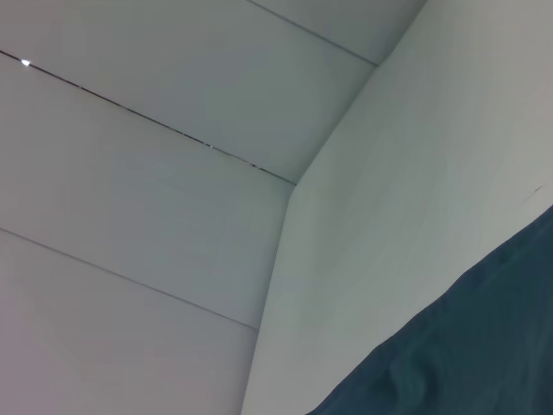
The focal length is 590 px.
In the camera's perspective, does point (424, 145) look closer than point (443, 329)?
No

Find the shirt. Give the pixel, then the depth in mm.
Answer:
[483, 354], 435 mm

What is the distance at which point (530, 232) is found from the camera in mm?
443

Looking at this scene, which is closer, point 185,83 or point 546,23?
point 546,23

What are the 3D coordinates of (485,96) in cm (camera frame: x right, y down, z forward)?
(21.5, -11.4, 61.2)

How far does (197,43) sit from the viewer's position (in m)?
1.150

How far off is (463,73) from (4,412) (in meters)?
0.797

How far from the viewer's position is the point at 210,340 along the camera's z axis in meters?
1.075

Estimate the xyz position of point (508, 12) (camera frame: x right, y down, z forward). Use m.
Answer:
(0.252, -0.212, 0.648)

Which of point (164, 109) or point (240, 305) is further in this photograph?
point (164, 109)

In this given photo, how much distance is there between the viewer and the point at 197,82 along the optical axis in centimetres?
122.1

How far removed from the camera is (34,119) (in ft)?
3.994

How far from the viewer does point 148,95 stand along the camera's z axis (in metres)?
1.273

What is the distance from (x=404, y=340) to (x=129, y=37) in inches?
34.27

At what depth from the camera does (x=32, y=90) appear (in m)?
1.255

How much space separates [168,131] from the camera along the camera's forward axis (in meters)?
1.327

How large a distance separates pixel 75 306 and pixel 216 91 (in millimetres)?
508

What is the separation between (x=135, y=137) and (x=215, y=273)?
0.360 metres
